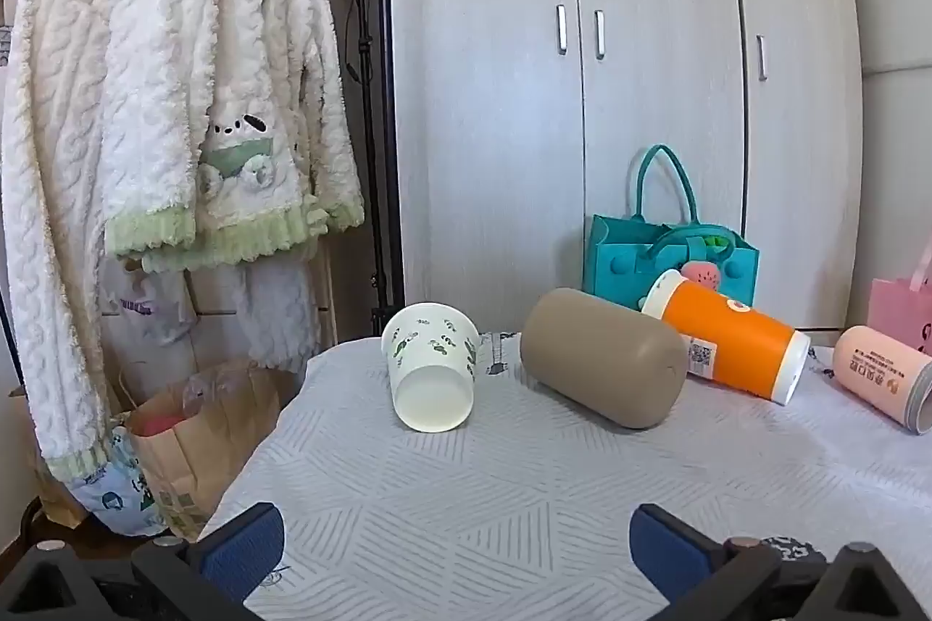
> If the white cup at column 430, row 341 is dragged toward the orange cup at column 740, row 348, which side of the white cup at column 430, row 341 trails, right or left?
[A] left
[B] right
A
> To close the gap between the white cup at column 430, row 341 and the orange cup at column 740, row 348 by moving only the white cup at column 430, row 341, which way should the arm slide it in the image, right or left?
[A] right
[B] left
A
